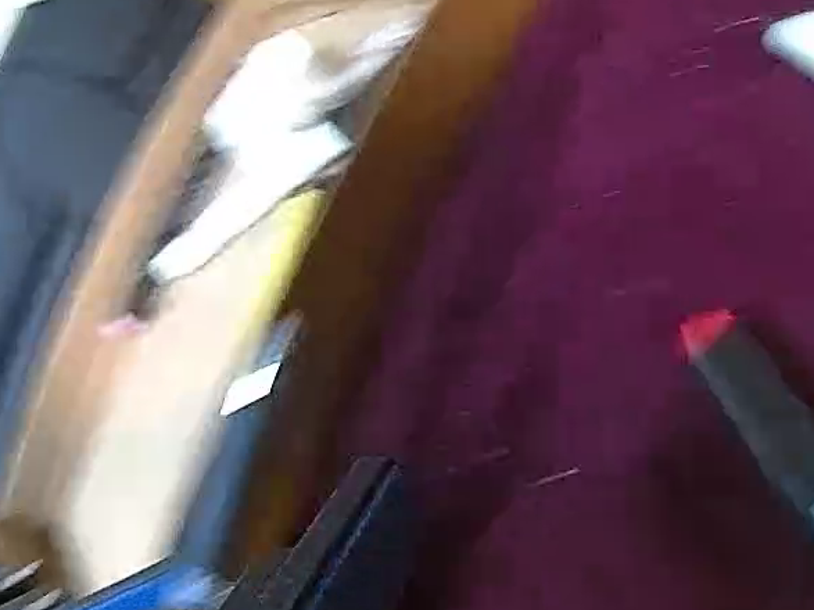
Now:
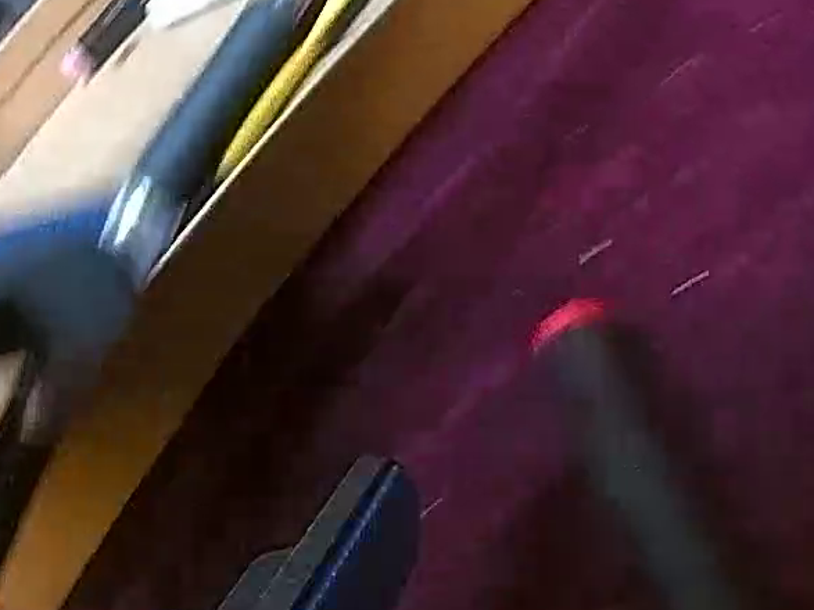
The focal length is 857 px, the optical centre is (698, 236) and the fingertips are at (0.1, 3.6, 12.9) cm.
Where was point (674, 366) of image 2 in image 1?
[566, 564]
